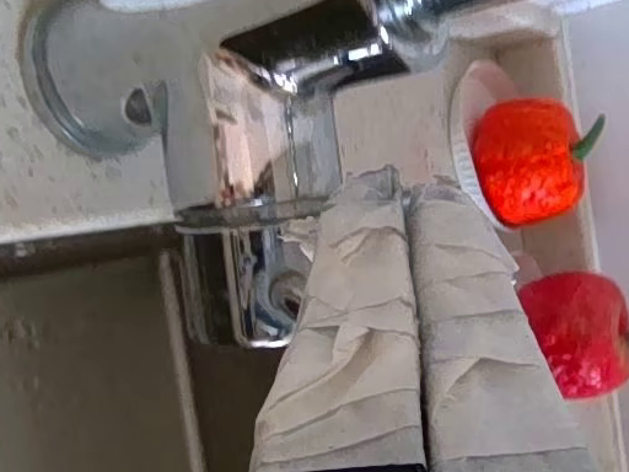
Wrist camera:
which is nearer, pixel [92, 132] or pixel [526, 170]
Pixel [92, 132].
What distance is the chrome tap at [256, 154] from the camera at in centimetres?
21.3 cm.
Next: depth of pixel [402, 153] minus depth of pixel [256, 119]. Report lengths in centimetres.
23.5 cm.
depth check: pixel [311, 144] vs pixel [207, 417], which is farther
Pixel [207, 417].
